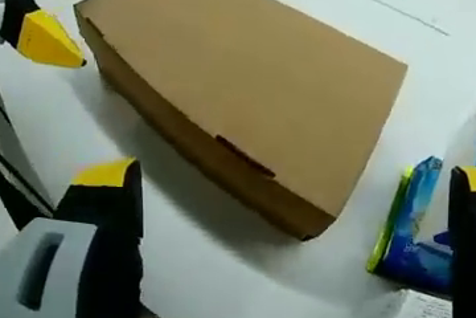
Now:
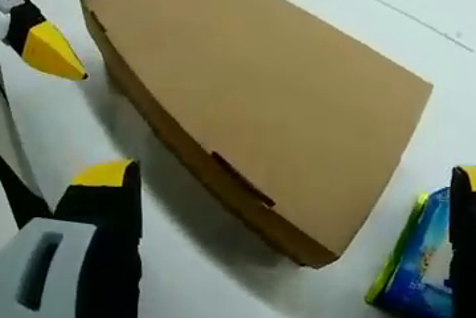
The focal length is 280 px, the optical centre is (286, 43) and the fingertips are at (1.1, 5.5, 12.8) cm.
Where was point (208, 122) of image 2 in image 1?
[210, 112]
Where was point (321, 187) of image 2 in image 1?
[314, 159]
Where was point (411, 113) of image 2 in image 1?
[389, 91]
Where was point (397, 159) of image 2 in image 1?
[377, 134]
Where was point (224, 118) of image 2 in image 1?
[223, 106]
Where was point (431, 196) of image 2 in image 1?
[416, 169]
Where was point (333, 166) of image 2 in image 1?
[322, 140]
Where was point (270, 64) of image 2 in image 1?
[260, 55]
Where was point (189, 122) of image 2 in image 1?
[193, 112]
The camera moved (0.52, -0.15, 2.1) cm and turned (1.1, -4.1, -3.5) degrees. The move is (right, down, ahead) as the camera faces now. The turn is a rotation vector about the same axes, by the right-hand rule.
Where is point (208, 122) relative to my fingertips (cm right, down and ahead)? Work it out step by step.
In image 1: (210, 112)
Lens distortion: small
Corrected for the turn = (210, 112) rotated by (-1.1, 4.1, 3.5) degrees = (227, 112)
Shift in x = 227 - 208 = 19 px
Pixels from centre = 227 - 286 = -59 px
Depth = (focal length × move right - pixels from centre × move ahead) / shift = (280 × 0.52 - (-59) × 2.1) / 19 = (145.6 - (-123.9)) / 19 = 269.5 / 19 = 14.2 cm
Right of the camera ≈ -4.2 cm
Down from the camera ≈ 4.2 cm
From the fingertips = (right, down, depth) - fingertips = (-4.2, 4.2, 14.2) - (1.1, 5.5, 12.8) = (-5.3, -1.3, 1.4) cm
Between the fingers? no
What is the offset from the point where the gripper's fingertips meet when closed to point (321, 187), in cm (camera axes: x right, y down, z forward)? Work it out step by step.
In image 1: (314, 159)
Lens distortion: too large to triangulate
Estimated depth ≈ 12.6 cm
Right of the camera ≈ 1.7 cm
Down from the camera ≈ 7.2 cm
From the fingertips = (right, down, depth) - fingertips = (1.7, 7.2, 12.6) - (1.1, 5.5, 12.8) = (0.6, 1.7, -0.2) cm
Between the fingers? maybe
